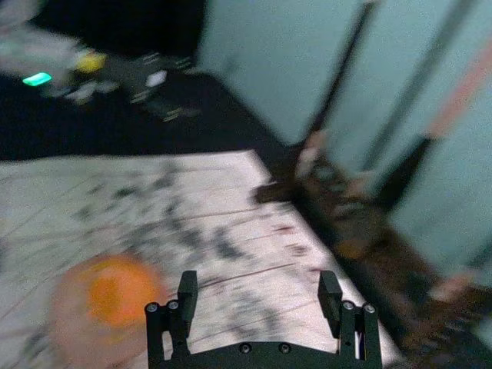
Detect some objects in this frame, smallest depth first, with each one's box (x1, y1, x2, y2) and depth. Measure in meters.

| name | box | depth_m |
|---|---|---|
| orange round object | [51, 255, 168, 369] | 0.251 |
| yellow object | [88, 256, 159, 328] | 0.273 |
| white patterned cloth | [0, 151, 364, 369] | 0.342 |
| yellow object | [77, 52, 106, 74] | 0.347 |

